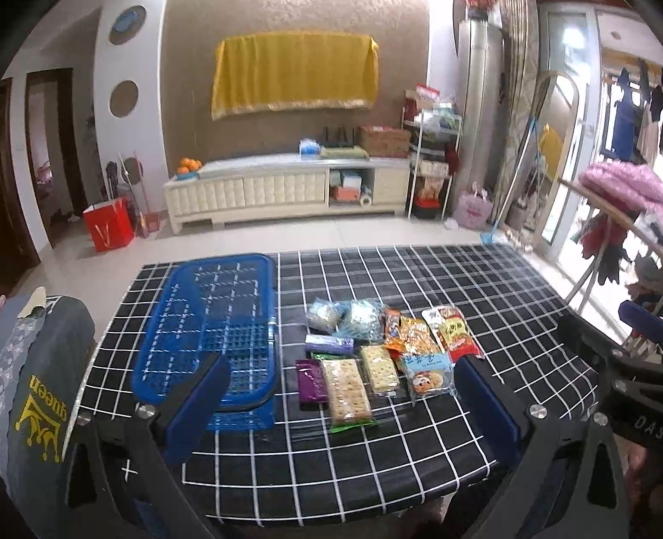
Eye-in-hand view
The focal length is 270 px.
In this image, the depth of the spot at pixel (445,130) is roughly 156.0 cm.
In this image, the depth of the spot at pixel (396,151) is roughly 172.4 cm.
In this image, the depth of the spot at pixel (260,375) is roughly 38.1 cm.
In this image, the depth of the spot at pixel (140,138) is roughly 148.9 cm.
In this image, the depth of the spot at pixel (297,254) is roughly 66.6 cm.
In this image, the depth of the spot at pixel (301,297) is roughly 53.5 cm.
